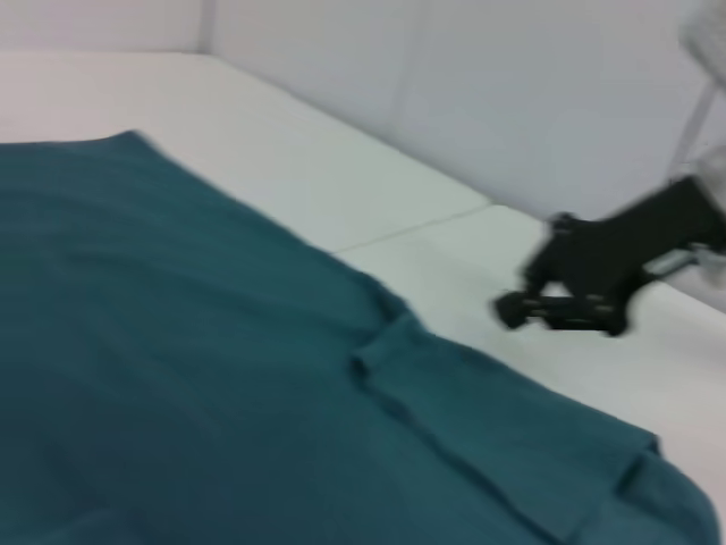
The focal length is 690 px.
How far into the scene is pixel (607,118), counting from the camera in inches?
about 32.6 in
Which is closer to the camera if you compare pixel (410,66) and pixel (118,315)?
pixel (118,315)
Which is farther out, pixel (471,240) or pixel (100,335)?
pixel (471,240)
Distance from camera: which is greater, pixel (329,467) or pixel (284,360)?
pixel (284,360)
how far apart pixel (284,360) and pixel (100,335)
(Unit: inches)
about 4.8 in
